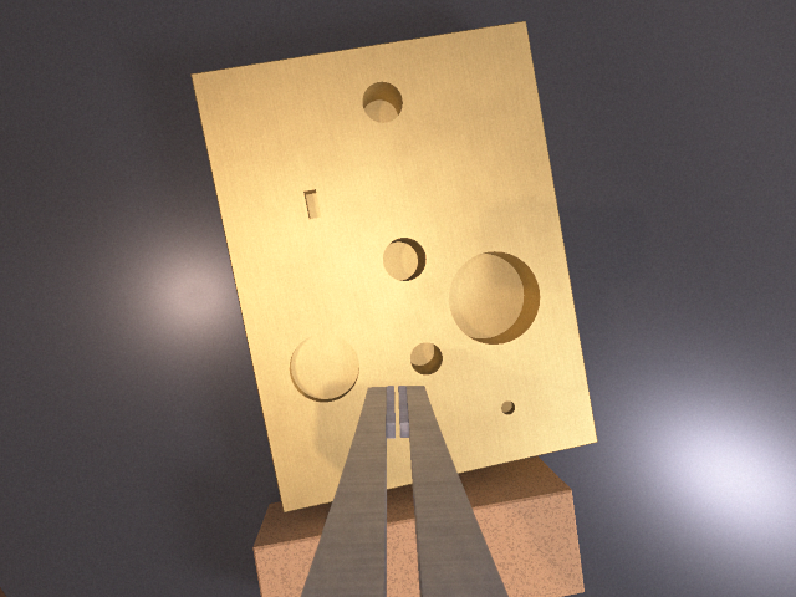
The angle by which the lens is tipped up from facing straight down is 5°.
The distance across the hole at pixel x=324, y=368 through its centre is 27 millimetres.
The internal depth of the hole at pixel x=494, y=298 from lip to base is 20 millimetres.
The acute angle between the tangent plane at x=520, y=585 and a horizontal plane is 0°.
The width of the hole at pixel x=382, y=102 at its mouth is 16 millimetres.
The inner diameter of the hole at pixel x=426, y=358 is 13 millimetres.
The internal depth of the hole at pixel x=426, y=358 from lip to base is 22 millimetres.
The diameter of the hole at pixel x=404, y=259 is 17 millimetres.
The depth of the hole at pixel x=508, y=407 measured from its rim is 4 millimetres.
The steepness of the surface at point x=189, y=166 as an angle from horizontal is 0°.
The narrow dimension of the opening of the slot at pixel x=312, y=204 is 5 millimetres.
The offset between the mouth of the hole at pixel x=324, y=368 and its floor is 5 millimetres.
